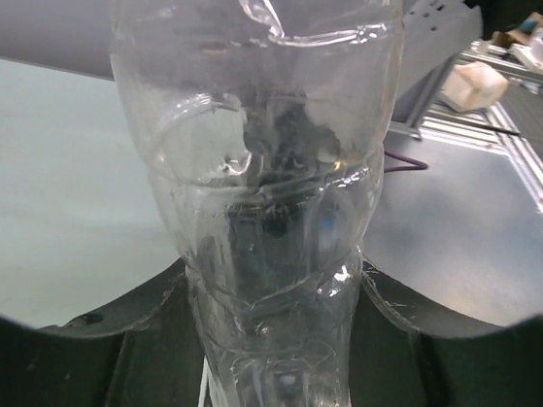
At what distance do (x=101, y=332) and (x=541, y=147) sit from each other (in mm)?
3032

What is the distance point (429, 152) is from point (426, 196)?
0.137m

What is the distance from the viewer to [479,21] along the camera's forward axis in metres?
0.369

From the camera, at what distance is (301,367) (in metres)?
0.107

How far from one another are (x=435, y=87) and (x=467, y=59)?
0.458m

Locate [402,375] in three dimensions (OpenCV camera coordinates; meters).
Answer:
(0.022, 0.029, 0.063)

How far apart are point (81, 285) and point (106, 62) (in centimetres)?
46.8

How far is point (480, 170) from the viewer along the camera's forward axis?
0.705 metres

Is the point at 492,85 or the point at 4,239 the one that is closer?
the point at 4,239

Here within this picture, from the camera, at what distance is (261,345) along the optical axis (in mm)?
102

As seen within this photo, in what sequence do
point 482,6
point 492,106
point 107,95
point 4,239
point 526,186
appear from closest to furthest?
point 482,6, point 4,239, point 107,95, point 526,186, point 492,106

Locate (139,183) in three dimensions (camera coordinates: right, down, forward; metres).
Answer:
(-0.177, -0.027, 0.514)

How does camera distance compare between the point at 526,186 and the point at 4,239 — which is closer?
the point at 4,239

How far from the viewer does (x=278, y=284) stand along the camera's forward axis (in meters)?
0.094

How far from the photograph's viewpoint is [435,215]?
58.9cm

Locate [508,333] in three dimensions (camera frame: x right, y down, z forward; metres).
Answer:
(0.025, 0.014, 0.039)

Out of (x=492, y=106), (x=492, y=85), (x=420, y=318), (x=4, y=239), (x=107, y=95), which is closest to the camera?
(x=420, y=318)

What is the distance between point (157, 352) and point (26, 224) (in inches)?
17.53

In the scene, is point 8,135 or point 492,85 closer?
point 8,135

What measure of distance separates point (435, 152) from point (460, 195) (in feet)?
0.382

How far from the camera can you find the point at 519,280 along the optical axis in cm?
53.0

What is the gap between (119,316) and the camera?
3.10 inches

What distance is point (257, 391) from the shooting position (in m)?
0.108
